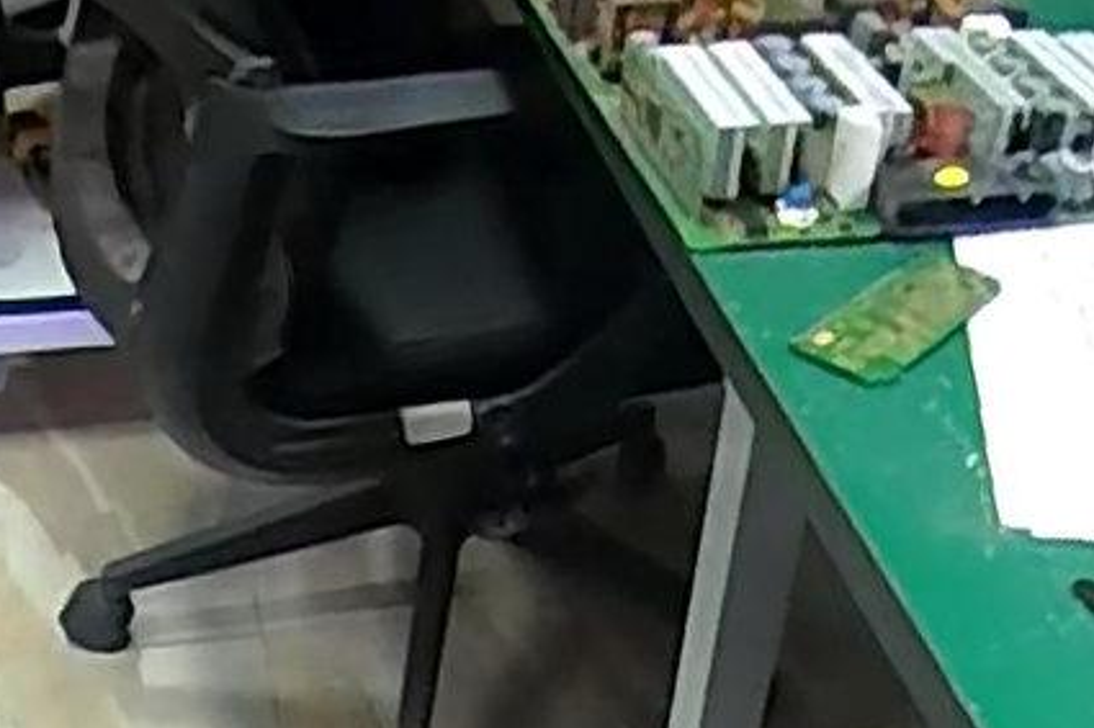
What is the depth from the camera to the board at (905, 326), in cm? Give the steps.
Opposite edges: (826, 370), (971, 269)
True span parallel to the image plane ≈ 6.0 cm
Span in the image = √((971 − 826)² + (370 − 269)²) = 177 px
Focal length ≈ 1660 px
Depth = focal length × true span ÷ span in the image = 1660 × 6.0 ÷ 177 = 56.3 cm
